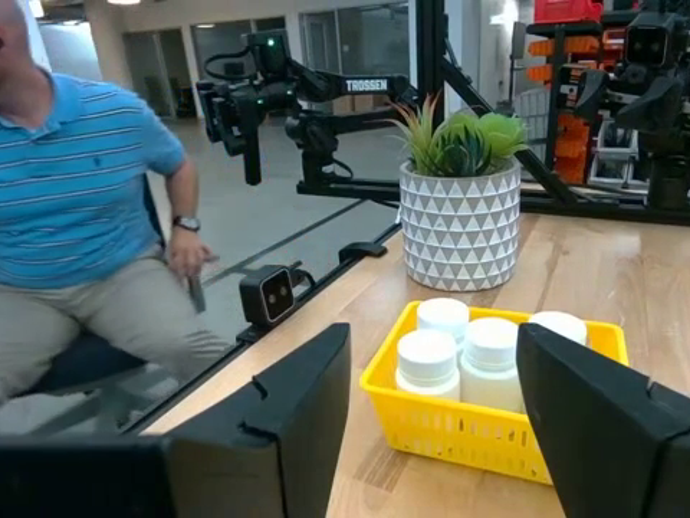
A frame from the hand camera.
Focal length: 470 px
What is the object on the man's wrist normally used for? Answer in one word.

Timekeeping

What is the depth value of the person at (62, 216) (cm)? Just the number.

83.8

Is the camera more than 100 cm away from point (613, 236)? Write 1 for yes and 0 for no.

0

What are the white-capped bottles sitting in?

The white-capped bottles are in a yellow plastic basket.

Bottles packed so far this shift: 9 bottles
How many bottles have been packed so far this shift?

So far this shift, 9 bottles have been packed.

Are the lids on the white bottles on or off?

On

